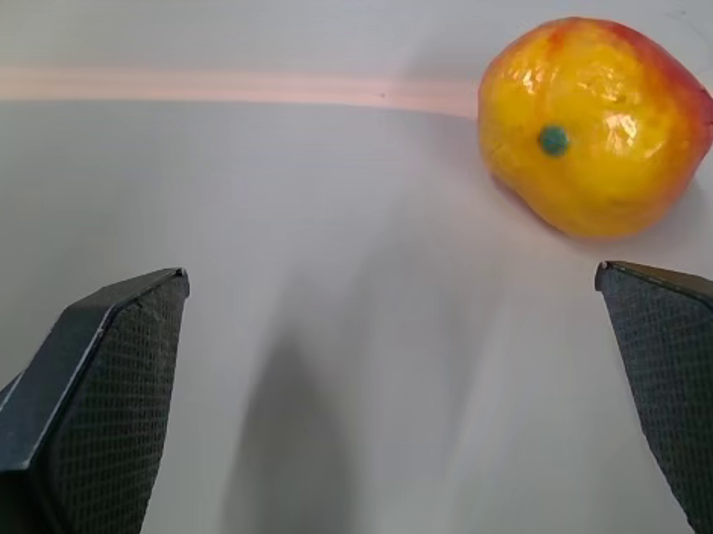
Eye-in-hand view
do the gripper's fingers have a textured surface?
yes, their inner faces have a grid-like texture.

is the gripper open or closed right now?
it's open

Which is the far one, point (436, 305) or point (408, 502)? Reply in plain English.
Point (436, 305).

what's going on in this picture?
two dark, textured gripper fingers are spread apart over a pale grey surface, with a shiny yellow and red fruit-like object at the upper right.

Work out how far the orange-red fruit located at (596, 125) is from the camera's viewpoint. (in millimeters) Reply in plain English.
Its depth is about 147 millimeters.

